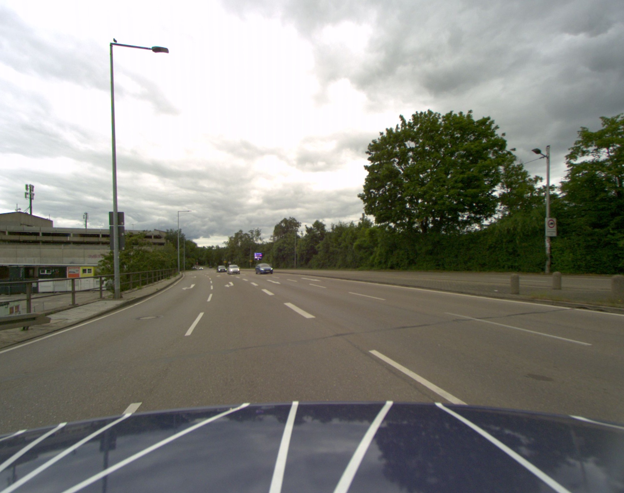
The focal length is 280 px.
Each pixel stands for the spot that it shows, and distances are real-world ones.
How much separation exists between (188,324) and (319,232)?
159 feet

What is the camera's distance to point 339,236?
152 ft

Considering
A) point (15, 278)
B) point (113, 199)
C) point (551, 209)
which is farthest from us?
point (15, 278)

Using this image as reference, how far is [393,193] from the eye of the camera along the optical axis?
86.0ft

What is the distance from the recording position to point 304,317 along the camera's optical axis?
8.10 meters

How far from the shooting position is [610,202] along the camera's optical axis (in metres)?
17.2

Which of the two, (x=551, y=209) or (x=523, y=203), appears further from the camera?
(x=523, y=203)

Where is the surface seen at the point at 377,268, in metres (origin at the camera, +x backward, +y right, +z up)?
(-35.45, 8.05, -2.87)

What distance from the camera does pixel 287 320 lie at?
7.77 m

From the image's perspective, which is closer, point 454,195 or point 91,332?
point 91,332

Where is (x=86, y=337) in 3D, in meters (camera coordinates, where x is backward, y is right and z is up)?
(-6.42, -5.58, -2.24)

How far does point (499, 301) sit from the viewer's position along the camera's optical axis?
10.0 metres

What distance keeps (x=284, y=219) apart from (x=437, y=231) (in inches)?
1930

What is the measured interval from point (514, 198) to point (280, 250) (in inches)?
2061

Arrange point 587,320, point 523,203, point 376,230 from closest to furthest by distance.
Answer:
point 587,320
point 523,203
point 376,230

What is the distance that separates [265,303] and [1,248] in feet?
352

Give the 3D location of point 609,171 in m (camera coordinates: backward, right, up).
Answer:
(-17.87, 17.51, 4.39)

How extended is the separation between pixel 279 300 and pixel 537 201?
2241 centimetres

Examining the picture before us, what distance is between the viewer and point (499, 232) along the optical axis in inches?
849

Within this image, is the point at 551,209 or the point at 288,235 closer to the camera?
the point at 551,209

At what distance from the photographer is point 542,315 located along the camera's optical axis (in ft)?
24.9

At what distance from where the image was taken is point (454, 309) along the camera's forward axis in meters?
8.68

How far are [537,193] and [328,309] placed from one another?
23464mm
